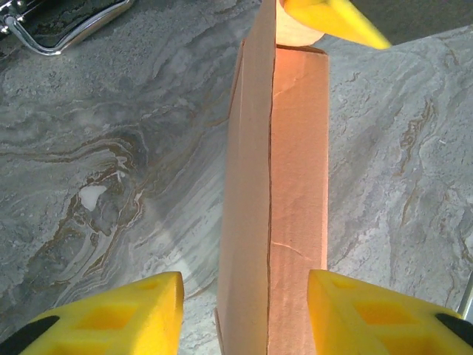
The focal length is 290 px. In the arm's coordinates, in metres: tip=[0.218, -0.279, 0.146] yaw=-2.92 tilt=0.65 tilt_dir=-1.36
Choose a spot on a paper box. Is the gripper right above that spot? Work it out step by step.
Paper box: at (273, 242)
Spot straight below the gripper: (243, 271)
Error right in the picture ≈ 0.013 m
Error up in the picture ≈ 0.014 m
Picture right, in the arm's axes = (cos(yaw), sin(yaw)) = (cos(-2.92), sin(-2.92)) = (-0.976, -0.220)
Picture up, in the arm's axes = (-sin(yaw), cos(yaw)) = (0.220, -0.976)
Move = error right × picture right + error up × picture up = 0.013 × (-0.976, -0.220) + 0.014 × (0.220, -0.976) = (-0.010, -0.017) m
Target = tip + move = (0.218, -0.279) + (-0.010, -0.017) = (0.208, -0.296) m
Length of the move = √((-0.010)² + (-0.017)²) = 0.01972 m
Lined up (within 0.02 m)? 0.01972 < 0.02, so yes
